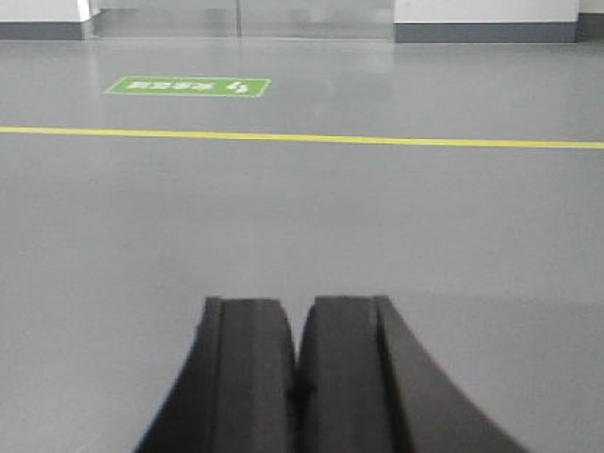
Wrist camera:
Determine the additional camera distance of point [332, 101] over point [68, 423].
1.60 m

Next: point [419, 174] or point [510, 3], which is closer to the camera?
Point [419, 174]

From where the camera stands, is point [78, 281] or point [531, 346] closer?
Point [531, 346]

